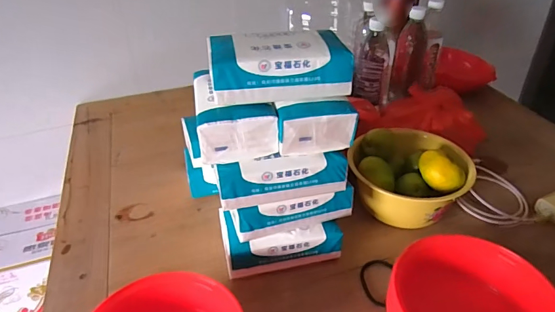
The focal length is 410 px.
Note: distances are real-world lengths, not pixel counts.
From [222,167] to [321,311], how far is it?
226mm

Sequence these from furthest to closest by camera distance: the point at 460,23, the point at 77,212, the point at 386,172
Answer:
the point at 460,23 > the point at 77,212 > the point at 386,172

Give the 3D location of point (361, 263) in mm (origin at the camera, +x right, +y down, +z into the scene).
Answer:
(119, 152, 571)

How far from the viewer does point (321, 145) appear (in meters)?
0.478

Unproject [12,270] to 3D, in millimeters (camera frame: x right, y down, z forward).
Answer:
(-620, 268, 948)

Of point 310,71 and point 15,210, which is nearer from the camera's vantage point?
point 310,71

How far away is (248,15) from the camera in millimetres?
1165

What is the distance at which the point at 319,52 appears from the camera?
1.464 feet

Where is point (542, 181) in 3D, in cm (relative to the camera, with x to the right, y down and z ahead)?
(48.9, 4.8, 74.6)

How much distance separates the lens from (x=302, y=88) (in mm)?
461

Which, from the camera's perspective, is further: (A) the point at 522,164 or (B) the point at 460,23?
(B) the point at 460,23

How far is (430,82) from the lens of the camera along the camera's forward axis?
2.994ft

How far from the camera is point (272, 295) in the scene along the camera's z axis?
532 mm

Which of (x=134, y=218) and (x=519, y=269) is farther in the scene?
(x=134, y=218)

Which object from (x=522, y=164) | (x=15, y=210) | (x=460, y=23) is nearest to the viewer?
(x=522, y=164)

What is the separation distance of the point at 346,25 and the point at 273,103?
45.4 centimetres

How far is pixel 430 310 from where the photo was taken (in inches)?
18.50

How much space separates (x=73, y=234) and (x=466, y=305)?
56.2 cm

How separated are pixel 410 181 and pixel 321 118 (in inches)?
9.30

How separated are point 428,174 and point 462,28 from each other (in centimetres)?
101.6

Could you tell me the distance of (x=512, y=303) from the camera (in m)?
0.435

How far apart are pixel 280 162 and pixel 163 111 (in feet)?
1.789

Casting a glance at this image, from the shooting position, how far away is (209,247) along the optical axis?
0.599 metres
